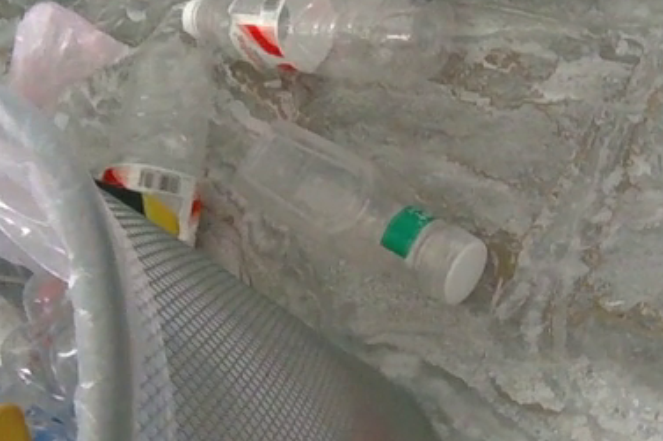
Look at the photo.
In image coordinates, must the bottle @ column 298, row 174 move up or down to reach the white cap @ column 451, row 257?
down

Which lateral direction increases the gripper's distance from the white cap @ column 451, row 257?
left

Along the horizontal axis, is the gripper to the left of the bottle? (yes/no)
No.

